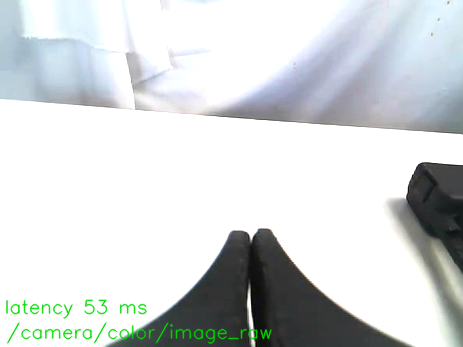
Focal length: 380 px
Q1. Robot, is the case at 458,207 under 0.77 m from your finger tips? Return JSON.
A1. {"value": true}

